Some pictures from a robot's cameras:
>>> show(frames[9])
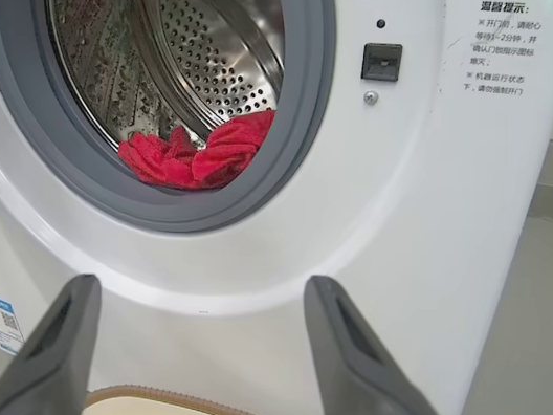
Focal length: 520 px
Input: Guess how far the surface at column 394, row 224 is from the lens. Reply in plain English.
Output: The camera's distance to the surface at column 394, row 224 comes out to 355 millimeters.
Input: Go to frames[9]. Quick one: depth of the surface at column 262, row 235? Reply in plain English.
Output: The surface at column 262, row 235 appears at a camera distance of 427 millimeters.
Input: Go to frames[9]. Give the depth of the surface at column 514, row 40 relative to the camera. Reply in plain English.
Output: The surface at column 514, row 40 appears at a camera distance of 282 millimeters.
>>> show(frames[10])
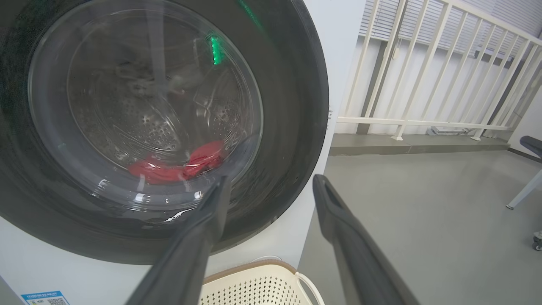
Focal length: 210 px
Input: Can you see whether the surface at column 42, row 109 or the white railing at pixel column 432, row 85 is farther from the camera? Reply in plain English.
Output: Comparing the surface at column 42, row 109 with the white railing at pixel column 432, row 85, the object at greater depth is the white railing at pixel column 432, row 85.
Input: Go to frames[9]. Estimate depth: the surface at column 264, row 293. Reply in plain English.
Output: From where the picture was taken, the surface at column 264, row 293 is about 446 millimeters away.
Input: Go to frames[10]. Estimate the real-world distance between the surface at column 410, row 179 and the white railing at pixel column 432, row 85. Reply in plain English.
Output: distance from the surface at column 410, row 179 to the white railing at pixel column 432, row 85 is roughly 885 millimeters
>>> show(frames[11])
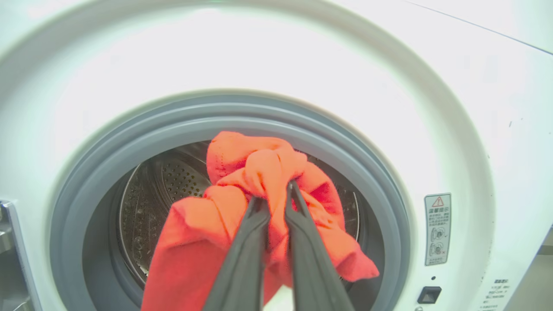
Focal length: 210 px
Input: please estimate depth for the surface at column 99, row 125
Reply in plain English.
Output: Along the camera's viewing axis, the surface at column 99, row 125 is 154 millimeters out.
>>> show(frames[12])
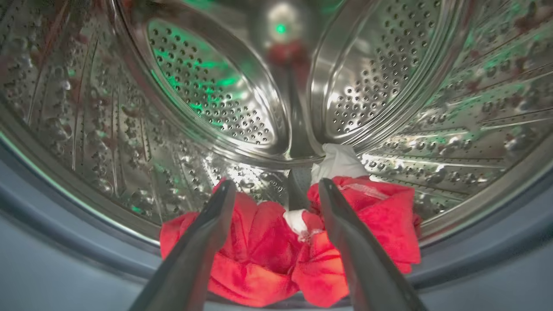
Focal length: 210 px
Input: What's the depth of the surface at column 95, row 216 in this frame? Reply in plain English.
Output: The surface at column 95, row 216 appears at a camera distance of 158 millimeters.
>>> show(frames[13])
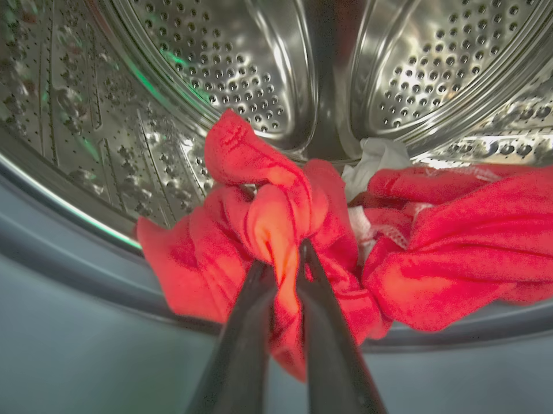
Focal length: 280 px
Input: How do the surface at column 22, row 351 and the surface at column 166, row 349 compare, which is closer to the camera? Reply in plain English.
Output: Between the surface at column 166, row 349 and the surface at column 22, row 351, the nearer to the camera turns out to be the surface at column 22, row 351.
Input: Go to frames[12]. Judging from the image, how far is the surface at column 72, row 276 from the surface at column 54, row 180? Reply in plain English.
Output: The straight-line distance between the surface at column 72, row 276 and the surface at column 54, row 180 is 67 millimeters.
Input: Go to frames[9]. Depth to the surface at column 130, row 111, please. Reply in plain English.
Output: The picture puts the surface at column 130, row 111 at a depth of 587 millimeters.
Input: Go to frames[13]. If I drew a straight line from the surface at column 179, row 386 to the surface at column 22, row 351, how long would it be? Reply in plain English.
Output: The straight-line distance between the surface at column 179, row 386 and the surface at column 22, row 351 is 66 millimeters.
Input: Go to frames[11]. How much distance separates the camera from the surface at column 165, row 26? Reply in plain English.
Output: The distance between the lens and the surface at column 165, row 26 is 135 millimeters.
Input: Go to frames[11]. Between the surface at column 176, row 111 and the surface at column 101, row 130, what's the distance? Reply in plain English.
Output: The actual distance between the surface at column 176, row 111 and the surface at column 101, row 130 is close to 60 millimeters.
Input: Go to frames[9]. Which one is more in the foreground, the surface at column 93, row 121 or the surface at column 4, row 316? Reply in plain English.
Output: Checking the surface at column 93, row 121 against the surface at column 4, row 316, the one with less depth is the surface at column 93, row 121.
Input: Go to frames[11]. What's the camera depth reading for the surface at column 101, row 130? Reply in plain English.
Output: The depth of the surface at column 101, row 130 is 155 millimeters.
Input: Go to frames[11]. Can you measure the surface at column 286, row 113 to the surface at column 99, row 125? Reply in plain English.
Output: Taking depth into account, the surface at column 286, row 113 and the surface at column 99, row 125 are 141 millimeters apart.
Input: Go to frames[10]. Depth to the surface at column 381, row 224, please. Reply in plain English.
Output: The camera is separated from the surface at column 381, row 224 by 824 millimeters.
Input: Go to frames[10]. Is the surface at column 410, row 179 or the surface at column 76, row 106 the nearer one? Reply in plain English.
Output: The surface at column 410, row 179 and the surface at column 76, row 106 differ in depth, and the closer of them is the surface at column 76, row 106.
